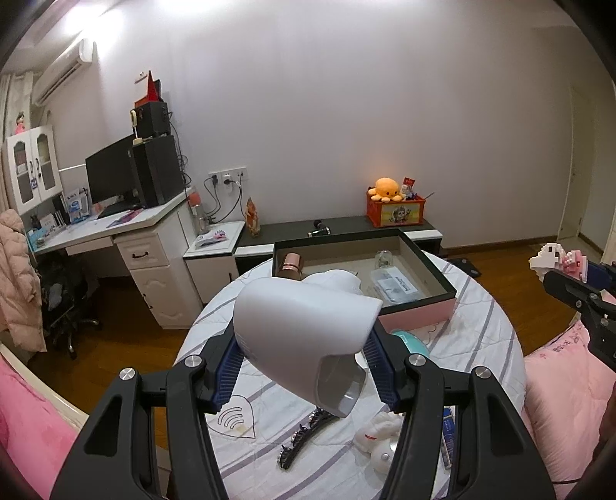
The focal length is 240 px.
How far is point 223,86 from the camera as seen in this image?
1.094 meters

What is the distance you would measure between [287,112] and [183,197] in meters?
0.788

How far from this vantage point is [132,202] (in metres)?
1.207

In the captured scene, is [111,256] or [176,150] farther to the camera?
[111,256]

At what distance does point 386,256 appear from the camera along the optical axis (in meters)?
0.432

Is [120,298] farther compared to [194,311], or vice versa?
[120,298]

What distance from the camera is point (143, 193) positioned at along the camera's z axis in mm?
1056

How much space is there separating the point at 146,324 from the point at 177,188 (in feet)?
3.115

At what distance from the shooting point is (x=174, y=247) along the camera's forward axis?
3.697 feet

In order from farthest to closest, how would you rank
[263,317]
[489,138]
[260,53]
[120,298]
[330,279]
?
[120,298] > [489,138] > [260,53] > [330,279] > [263,317]

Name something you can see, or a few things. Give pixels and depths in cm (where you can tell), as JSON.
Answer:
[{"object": "small clear jar", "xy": [382, 260]}, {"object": "black hair clip", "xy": [304, 435], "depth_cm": 20.3}, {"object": "clear flat packet", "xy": [394, 287]}, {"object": "small white plush", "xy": [379, 437], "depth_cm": 17.0}]

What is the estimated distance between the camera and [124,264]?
171.3 cm

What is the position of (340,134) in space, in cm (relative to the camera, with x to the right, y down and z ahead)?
(22.8, -71.2, 128.0)

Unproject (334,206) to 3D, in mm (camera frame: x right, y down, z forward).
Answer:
(209, -304, 1504)

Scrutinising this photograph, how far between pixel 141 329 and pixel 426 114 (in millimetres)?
2376

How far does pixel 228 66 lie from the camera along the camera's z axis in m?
1.029

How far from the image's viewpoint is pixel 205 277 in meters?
1.282

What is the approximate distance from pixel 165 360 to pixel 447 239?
215.8 cm
